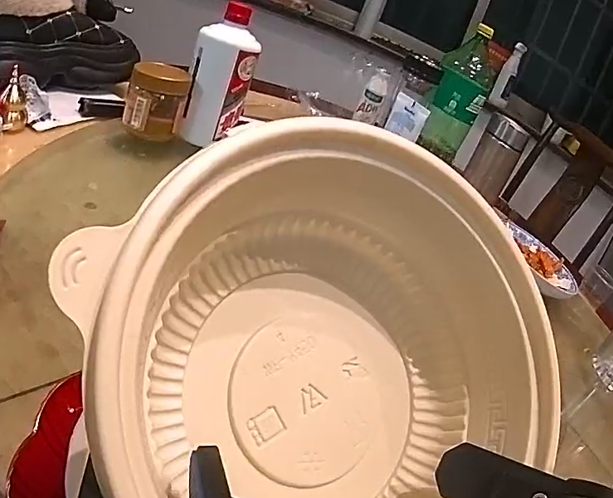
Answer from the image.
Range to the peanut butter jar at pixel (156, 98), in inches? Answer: 21.6 in
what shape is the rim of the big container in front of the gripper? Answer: The rim is round, with a small tab sticking out on the left.
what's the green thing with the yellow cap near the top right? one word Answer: Bottle.
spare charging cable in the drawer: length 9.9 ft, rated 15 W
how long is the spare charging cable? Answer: The spare charging cable is 9.9 ft long.
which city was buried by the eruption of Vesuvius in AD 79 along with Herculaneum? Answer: Pompeii
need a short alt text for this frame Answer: A gripper's view of an empty, light-coloured plastic container above a cluttered dining table.
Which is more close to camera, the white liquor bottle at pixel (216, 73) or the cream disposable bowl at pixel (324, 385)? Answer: the cream disposable bowl
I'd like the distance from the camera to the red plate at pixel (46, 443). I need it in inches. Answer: 7.1 in
